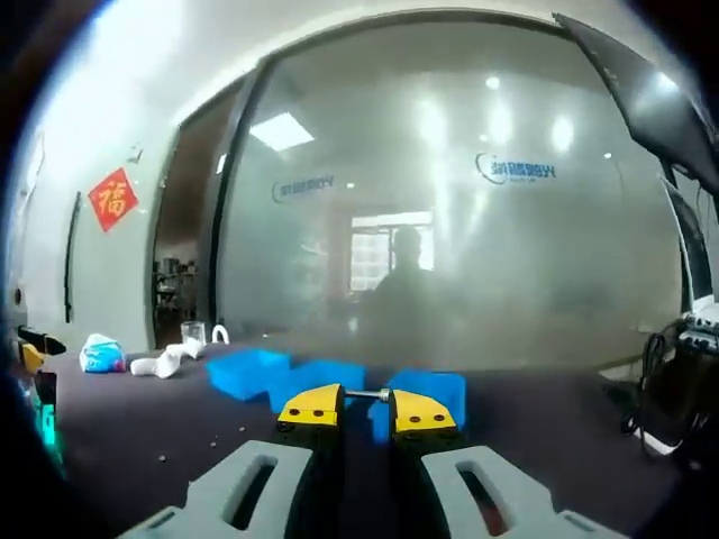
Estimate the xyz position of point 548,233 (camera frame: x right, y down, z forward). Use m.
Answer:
(0.442, -0.110, 0.470)

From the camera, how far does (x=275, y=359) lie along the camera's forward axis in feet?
1.455

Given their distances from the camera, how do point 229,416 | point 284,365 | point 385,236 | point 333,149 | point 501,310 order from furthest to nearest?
point 333,149 > point 385,236 > point 501,310 > point 284,365 > point 229,416

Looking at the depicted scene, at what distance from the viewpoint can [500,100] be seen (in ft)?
1.634

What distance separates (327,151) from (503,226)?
558 millimetres

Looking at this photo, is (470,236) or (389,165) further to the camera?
(389,165)

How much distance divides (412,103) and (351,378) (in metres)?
0.760

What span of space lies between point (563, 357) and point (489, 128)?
2.148ft

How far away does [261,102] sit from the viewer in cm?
81.4

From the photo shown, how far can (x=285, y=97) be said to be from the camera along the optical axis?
760mm

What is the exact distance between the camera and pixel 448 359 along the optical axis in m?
0.541

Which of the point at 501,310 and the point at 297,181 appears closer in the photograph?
the point at 501,310

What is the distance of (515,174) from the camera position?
0.496 metres

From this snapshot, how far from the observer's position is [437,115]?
0.559 m

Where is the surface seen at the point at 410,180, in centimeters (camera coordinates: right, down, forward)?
(10.0, -25.2, 58.0)

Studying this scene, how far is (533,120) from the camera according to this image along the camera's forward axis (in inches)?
18.48

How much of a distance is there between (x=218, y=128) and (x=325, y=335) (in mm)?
1350

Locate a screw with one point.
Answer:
(366, 394)
